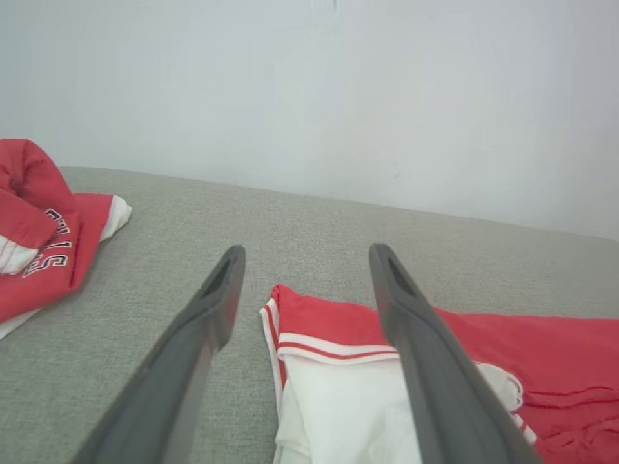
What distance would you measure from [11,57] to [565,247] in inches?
34.83

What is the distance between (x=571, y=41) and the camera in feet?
1.685

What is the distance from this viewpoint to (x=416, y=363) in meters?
0.068

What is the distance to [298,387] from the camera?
0.178 m

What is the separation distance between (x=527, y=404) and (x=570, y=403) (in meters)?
0.035

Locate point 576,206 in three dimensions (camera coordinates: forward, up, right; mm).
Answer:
(672, 56, 586)

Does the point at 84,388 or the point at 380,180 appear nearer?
the point at 84,388

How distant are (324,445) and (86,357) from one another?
151 millimetres

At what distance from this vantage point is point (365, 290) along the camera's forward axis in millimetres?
273

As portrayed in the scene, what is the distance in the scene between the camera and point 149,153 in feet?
1.766

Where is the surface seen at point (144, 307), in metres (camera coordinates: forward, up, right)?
(0.216, -0.054, -0.117)

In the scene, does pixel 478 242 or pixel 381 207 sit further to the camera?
pixel 381 207

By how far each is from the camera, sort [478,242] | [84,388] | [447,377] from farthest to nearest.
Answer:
[478,242], [84,388], [447,377]

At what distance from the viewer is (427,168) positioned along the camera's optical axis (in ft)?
1.970

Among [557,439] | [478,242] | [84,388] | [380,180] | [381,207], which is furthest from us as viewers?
[380,180]

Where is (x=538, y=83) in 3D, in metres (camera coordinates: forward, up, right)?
(0.542, 0.260, 0.399)

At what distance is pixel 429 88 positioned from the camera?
0.531 m

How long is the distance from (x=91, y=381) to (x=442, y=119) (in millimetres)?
603

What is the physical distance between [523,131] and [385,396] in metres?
0.608

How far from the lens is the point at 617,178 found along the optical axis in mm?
645

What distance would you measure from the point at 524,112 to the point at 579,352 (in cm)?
48.0

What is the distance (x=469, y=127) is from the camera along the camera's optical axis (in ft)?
1.868

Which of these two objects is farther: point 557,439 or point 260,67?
point 260,67
